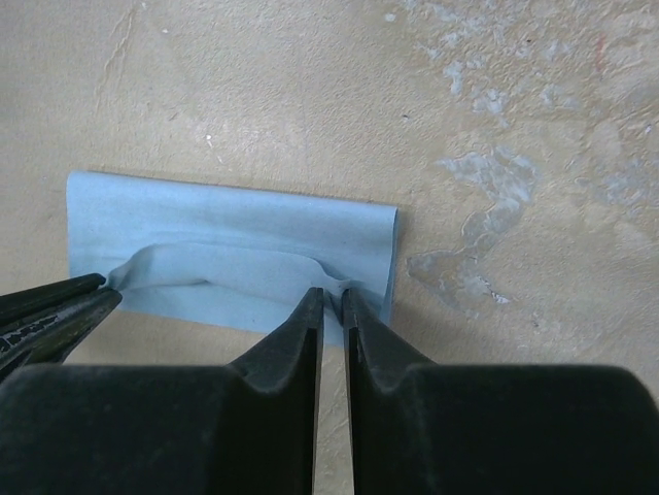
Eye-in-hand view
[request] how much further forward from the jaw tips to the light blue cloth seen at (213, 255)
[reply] 2.1 cm
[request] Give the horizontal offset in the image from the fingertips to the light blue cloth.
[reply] Left by 4.9 cm
